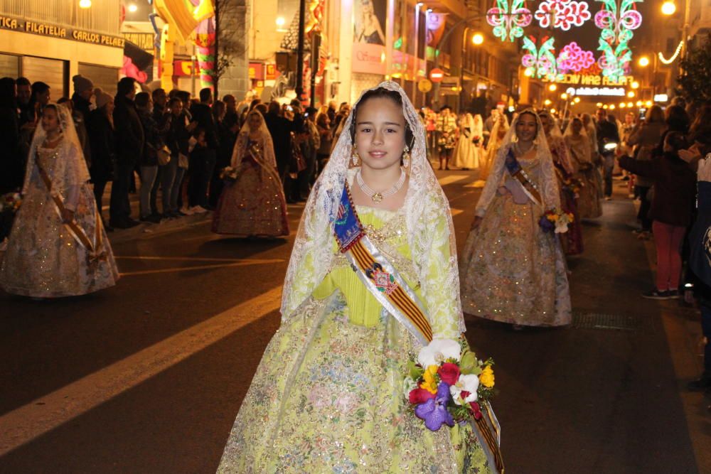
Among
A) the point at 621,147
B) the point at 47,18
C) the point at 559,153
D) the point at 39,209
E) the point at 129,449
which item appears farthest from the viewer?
the point at 621,147

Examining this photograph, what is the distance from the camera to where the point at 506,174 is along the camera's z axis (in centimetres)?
884

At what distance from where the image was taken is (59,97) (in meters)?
21.4

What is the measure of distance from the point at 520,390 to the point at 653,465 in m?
1.43

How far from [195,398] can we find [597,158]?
46.2 feet

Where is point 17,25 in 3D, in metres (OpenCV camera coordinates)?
(-6.63, -4.16, 19.58)

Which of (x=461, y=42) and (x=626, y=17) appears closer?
(x=626, y=17)

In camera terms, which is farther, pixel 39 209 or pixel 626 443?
pixel 39 209

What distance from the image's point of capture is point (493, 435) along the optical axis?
399 cm

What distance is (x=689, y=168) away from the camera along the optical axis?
33.1 ft

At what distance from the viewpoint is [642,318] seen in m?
9.41

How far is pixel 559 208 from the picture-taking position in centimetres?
857

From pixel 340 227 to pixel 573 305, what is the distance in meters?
6.34

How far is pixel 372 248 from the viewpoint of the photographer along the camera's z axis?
3.95 metres

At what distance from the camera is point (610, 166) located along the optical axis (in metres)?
22.6

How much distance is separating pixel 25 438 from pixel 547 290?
4.68 meters

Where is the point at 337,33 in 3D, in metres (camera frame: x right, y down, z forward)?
(-0.74, -8.36, 40.88)

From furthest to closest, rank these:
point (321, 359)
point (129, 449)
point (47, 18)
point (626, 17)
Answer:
point (626, 17) > point (47, 18) > point (129, 449) > point (321, 359)

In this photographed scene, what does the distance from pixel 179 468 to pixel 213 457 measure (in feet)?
0.79

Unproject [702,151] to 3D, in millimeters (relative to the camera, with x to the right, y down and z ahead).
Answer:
(2784, -685, 8016)

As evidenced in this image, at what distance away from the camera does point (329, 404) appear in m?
3.61

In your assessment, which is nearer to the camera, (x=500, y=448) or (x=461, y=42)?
(x=500, y=448)

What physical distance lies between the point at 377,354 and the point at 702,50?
14.8m
